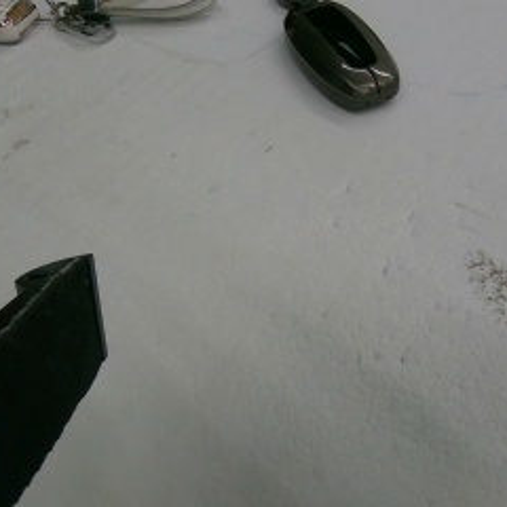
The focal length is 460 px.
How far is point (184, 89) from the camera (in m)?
0.241
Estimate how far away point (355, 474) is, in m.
0.125
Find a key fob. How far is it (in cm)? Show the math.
Location: (347, 60)
Edge pixels: (307, 75), (365, 26)
Size in the image = sqrt((365 - 307)^2 + (75 - 26)^2) = 76 px
Physical size ≈ 3.7 cm
Distance = focal length * physical size / size in the image = 460 * 3.7 / 76 = 22.4 cm
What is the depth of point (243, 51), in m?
0.258
